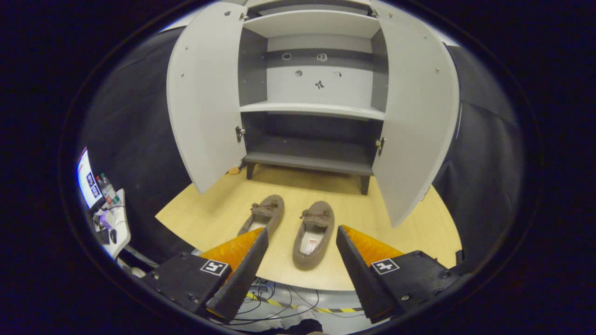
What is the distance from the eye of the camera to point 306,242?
0.365 metres

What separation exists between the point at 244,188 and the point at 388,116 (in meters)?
0.584

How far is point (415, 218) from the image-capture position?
0.424 meters

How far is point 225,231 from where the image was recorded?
398 mm

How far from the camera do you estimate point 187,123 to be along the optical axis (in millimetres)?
243

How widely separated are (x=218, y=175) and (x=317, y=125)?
19.59 inches

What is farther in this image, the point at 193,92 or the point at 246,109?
the point at 246,109

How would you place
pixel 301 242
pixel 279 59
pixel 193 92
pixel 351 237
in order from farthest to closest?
1. pixel 279 59
2. pixel 301 242
3. pixel 193 92
4. pixel 351 237

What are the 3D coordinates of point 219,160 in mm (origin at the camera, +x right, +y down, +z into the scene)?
(-231, -34, 387)

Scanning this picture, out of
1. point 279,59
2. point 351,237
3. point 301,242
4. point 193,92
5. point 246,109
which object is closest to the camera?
point 351,237

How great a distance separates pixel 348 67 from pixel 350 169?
20.68 inches

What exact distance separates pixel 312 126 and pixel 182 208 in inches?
28.18

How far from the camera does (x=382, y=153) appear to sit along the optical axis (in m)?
0.380

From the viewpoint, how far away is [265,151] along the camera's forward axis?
1.919 ft

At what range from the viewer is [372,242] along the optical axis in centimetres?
10.2

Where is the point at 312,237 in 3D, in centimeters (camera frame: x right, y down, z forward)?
(3.9, 21.0, 37.6)

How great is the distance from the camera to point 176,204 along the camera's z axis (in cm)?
46.6

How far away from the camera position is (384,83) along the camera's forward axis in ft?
1.229

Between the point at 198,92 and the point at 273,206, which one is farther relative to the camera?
the point at 273,206

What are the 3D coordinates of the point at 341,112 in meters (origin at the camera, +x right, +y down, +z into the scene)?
(0.111, -0.175, 0.353)

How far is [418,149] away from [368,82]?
1.729 feet

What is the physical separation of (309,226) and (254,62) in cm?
70.7

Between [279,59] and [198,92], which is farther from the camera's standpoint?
[279,59]
